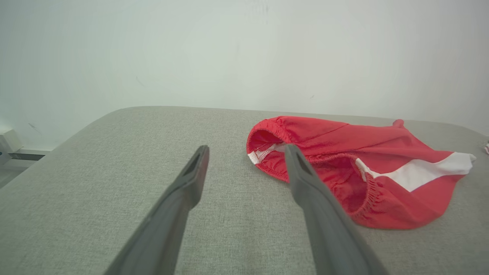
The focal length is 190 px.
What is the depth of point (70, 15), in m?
0.488
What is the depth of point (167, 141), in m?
0.320
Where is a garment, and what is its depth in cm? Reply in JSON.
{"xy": [392, 199], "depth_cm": 20.5}
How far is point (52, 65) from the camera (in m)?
0.548
